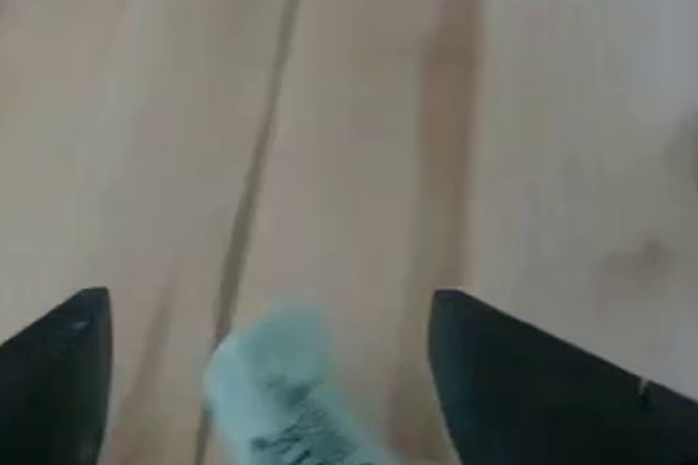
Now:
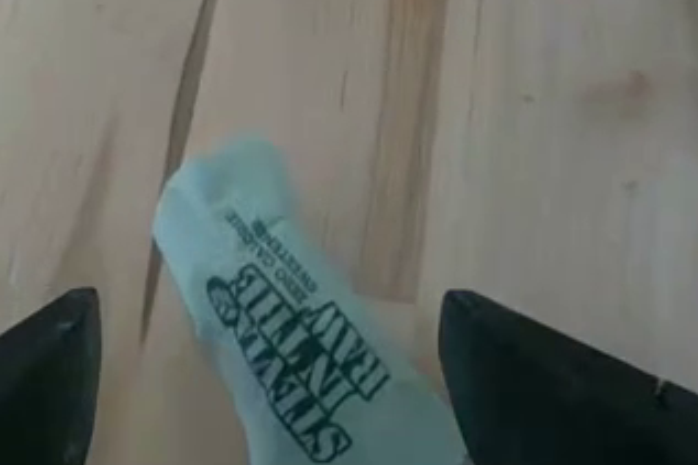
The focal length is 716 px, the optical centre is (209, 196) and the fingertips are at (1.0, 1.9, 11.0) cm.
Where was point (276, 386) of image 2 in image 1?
out of view
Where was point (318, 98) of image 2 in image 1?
[354, 266]
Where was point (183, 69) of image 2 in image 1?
[231, 241]
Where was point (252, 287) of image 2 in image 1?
[293, 449]
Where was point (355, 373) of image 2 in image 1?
out of view
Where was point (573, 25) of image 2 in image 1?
[589, 197]
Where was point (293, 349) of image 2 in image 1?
out of view
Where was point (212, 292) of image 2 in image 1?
[257, 452]
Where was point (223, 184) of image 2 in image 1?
[267, 351]
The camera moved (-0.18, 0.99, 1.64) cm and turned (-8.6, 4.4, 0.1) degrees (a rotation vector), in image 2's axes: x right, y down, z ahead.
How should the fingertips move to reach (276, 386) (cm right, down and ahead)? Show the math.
Match in image 1: out of view, so can't triangulate
Depth ≈ 10.6 cm
Right of the camera = (x - centre x) · depth / focal length = (276 - 209) · 10.6 / 716 = 1.0 cm
Down from the camera = (y - centre y) · depth / focal length = (386 - 196) · 10.6 / 716 = 2.8 cm
From the fingertips = (right, down, depth) - fingertips = (1.0, 2.8, 10.6) - (1.0, 1.9, 11.0) = (0.0, 0.9, -0.4) cm
If I closed now, would that point be between the fingertips? yes
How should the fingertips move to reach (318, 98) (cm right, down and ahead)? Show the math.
Match in image 1: (354, 266)
Lens distortion: small
With the camera's turn undone = (354, 266) rotated by (8.6, -4.4, -0.1) degrees = (297, 158)
Disparity in y = 158 - 98 = 60 px
Pixels from centre = 158 - 196 = -38 px
Depth = (focal length · move down - pixels from centre · move ahead) / disparity = (716 · 0.99 - (-38) · 1.64) / 60 = (708.84 - (-62.32)) / 60 = 771.16 / 60 = 12.9 cm
Right of the camera = (x - centre x) · depth / focal length = (318 - 209) · 12.9 / 716 = 2.0 cm
Down from the camera = (y - centre y) · depth / focal length = (98 - 196) · 12.9 / 716 = -1.8 cm
From the fingertips = (right, down, depth) - fingertips = (2.0, -1.8, 12.9) - (1.0, 1.9, 11.0) = (1.0, -3.7, 1.9) cm
If I closed now, would that point be between the fingertips? no
